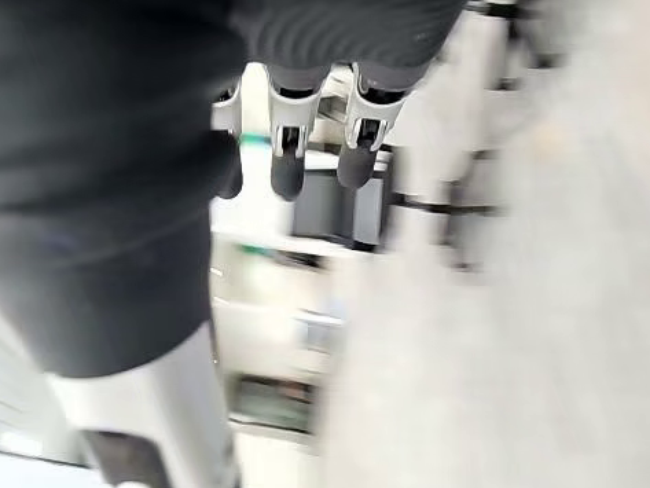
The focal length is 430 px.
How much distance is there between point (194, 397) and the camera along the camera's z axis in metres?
0.086

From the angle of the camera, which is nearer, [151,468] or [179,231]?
[179,231]

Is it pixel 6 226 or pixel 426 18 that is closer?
pixel 6 226

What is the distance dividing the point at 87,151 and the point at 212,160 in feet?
0.062

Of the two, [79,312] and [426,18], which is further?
[426,18]

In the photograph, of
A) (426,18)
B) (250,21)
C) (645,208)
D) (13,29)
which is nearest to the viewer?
(13,29)

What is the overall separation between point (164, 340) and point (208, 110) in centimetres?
4.0

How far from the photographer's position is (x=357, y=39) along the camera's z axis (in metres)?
0.088

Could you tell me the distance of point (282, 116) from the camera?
16.4 centimetres

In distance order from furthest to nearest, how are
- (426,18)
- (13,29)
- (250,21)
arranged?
(426,18), (250,21), (13,29)

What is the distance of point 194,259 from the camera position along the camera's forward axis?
0.072 metres

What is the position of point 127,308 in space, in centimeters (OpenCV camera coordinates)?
(-3.2, 1.0, 6.6)

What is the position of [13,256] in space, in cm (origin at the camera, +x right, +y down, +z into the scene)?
(-4.3, 0.2, 5.6)

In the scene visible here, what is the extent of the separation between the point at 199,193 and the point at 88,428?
0.053 metres

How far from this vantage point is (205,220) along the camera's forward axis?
2.84 inches

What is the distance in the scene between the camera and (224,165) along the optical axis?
0.069 metres

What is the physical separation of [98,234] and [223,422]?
0.218ft

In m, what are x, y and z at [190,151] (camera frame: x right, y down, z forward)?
(-0.020, -0.013, 0.063)

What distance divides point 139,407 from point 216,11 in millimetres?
68

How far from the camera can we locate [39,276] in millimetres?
59

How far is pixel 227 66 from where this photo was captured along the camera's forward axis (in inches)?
2.43

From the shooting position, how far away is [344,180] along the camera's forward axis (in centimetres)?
21.0

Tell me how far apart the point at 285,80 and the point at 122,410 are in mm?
106
